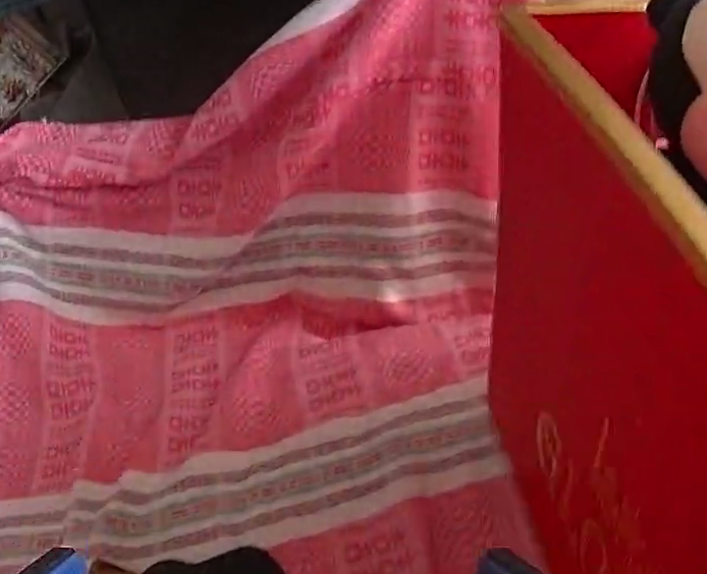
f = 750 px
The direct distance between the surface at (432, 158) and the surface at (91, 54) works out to 411mm.
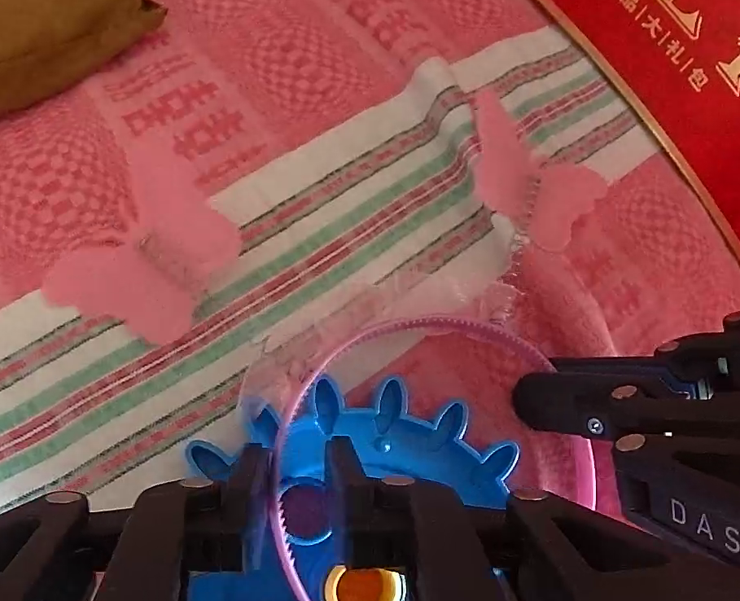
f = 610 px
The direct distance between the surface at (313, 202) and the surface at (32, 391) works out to 112mm.
